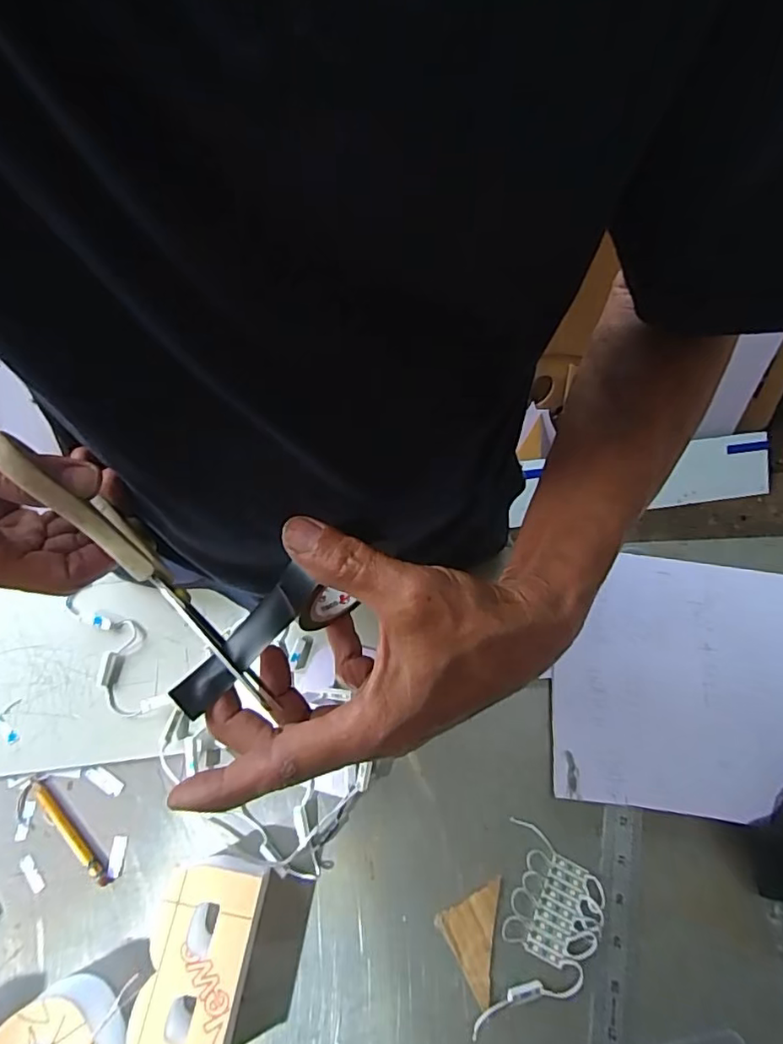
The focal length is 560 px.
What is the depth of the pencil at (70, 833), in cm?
39.5
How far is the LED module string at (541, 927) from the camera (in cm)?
38.6
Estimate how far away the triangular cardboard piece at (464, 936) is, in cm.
38.6
